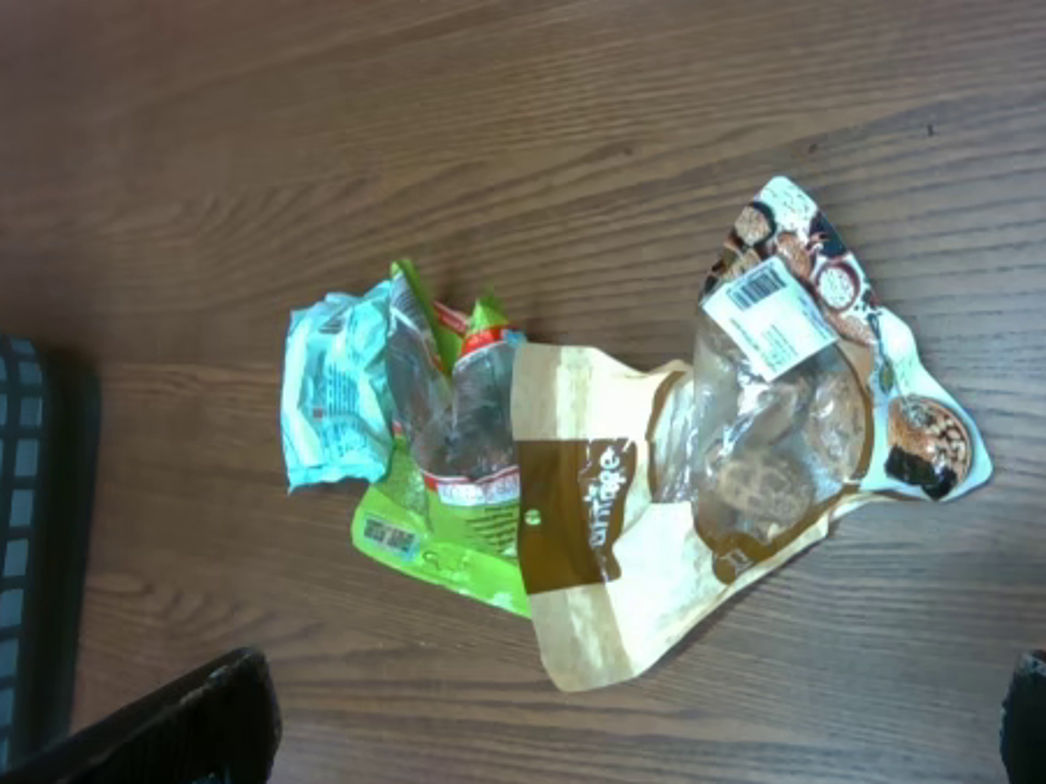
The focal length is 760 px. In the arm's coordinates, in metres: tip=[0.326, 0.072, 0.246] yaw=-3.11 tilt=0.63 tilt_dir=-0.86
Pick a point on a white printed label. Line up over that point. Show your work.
White printed label: at (764, 309)
Spot straight below the gripper: (885, 522)
Error right in the picture: about -0.043 m
Error up in the picture: about 0.090 m
Picture right, in the arm's axes = (cos(yaw), sin(yaw)) = (cos(-3.11), sin(-3.11)) = (-1.000, -0.032)
Picture up, in the arm's axes = (-sin(yaw), cos(yaw)) = (0.032, -1.000)
Move = error right * picture right + error up * picture up = -0.043 * (-1.000, -0.032) + 0.090 * (0.032, -1.000) = (0.046, -0.089) m
Target = tip + move = (0.326, 0.072) + (0.046, -0.089) = (0.372, -0.017) m
Distance to move = sqrt(0.046^2 + (-0.089)^2) = 0.100 m
Lined up before the move (within 0.02 m)? 0.100 >= 0.02, so no
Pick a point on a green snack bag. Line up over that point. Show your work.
Green snack bag: at (439, 513)
Spot straight below the gripper: (885, 522)
Error right in the picture: about -0.213 m
Error up in the picture: about -0.001 m
Picture right, in the arm's axes = (cos(yaw), sin(yaw)) = (cos(-3.11), sin(-3.11)) = (-1.000, -0.032)
Picture up, in the arm's axes = (-sin(yaw), cos(yaw)) = (0.032, -1.000)
Move = error right * picture right + error up * picture up = -0.213 * (-1.000, -0.032) + (-0.001) * (0.032, -1.000) = (0.213, 0.008) m
Target = tip + move = (0.326, 0.072) + (0.213, 0.008) = (0.539, 0.080) m
Distance to move = sqrt(0.213^2 + 0.008^2) = 0.213 m
Lined up before the move (within 0.02 m)? 0.213 >= 0.02, so no
